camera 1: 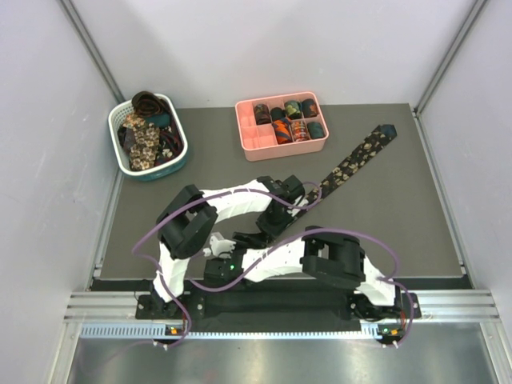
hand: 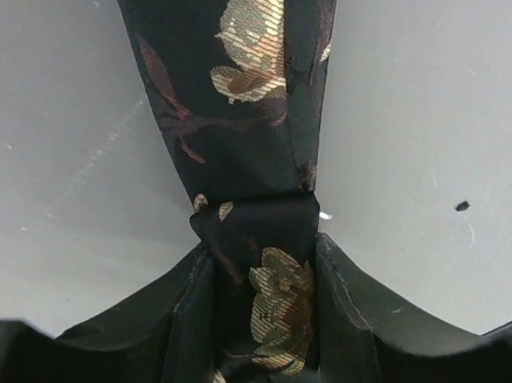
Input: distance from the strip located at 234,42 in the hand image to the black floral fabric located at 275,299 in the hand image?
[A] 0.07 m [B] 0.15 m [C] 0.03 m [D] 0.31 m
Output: A
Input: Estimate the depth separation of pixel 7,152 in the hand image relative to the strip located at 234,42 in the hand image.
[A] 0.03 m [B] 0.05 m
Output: A
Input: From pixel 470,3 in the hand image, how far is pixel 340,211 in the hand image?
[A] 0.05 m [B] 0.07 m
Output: B
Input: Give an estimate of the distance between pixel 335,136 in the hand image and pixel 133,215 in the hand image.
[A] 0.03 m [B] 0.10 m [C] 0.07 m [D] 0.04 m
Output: C
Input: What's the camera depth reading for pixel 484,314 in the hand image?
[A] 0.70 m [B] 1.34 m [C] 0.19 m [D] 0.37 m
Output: C
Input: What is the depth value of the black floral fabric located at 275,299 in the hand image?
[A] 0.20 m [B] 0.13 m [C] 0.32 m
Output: B
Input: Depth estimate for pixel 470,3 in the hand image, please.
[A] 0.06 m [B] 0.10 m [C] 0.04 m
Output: B
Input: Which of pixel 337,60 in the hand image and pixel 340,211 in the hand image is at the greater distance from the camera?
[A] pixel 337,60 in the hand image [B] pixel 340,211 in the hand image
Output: B
